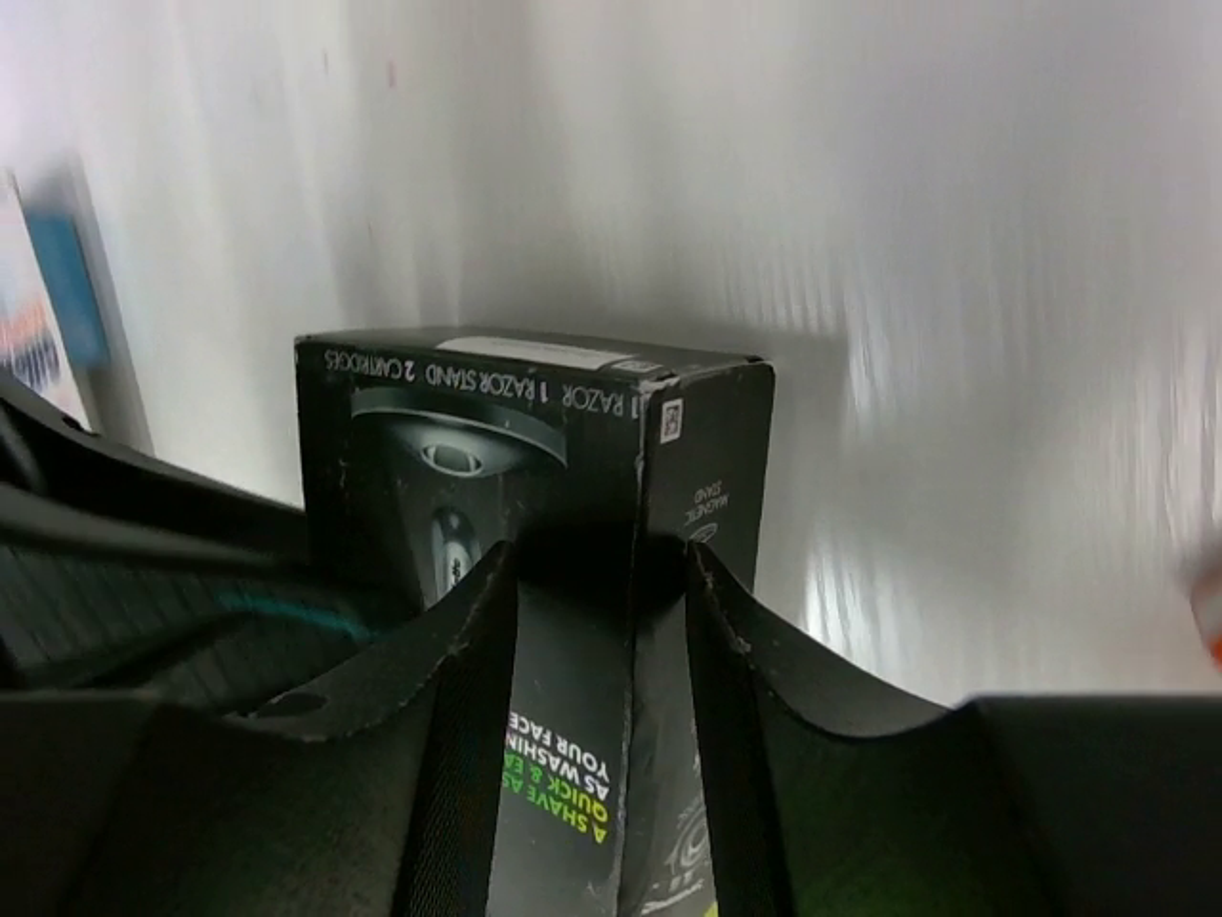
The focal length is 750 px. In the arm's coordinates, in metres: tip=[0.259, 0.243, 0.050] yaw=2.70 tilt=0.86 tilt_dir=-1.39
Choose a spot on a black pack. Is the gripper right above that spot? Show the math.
Black pack: pixel (451, 440)
Going straight down, the gripper lands at: (598, 564)
Error right in the image ≈ -0.028 m
Error up in the image ≈ 0.024 m
Image right, in the arm's axes = (cos(yaw), sin(yaw)) = (cos(2.70), sin(2.70)) = (-0.904, 0.427)
Image up, in the arm's axes = (-sin(yaw), cos(yaw)) = (-0.427, -0.904)
Move = error right · image right + error up · image up = -0.028 · (-0.904, 0.427) + 0.024 · (-0.427, -0.904) = (0.015, -0.034) m
Goal = tip + move = (0.259, 0.243) + (0.015, -0.034) = (0.274, 0.209) m
Distance to move = √(0.015² + (-0.034)²) = 0.037 m
Lined up (within 0.02 m)? 0.037 ≥ 0.02, so no
